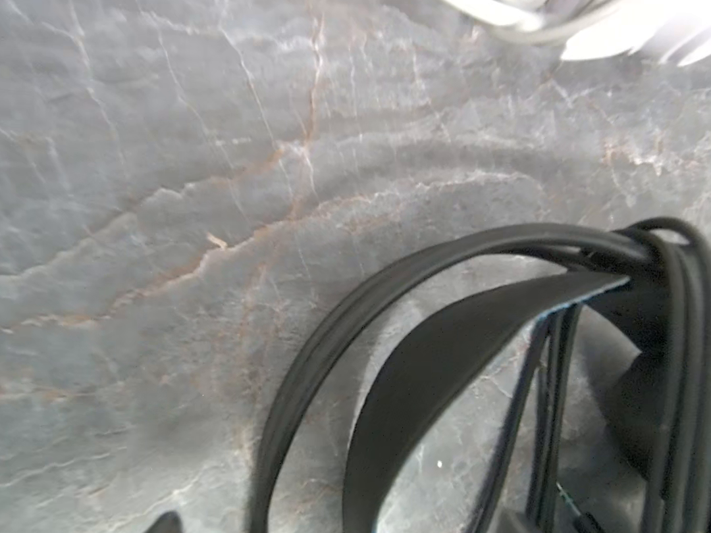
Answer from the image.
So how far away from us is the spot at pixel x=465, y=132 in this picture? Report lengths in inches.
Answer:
6.9 in
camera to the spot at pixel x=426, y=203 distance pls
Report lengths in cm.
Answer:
16.6 cm
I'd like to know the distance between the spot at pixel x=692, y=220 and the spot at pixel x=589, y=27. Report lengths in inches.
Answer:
4.8 in
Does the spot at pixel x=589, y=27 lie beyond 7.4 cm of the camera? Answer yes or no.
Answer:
yes
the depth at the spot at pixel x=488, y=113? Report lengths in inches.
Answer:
7.1 in
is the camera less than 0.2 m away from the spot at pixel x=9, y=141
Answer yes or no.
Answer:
yes
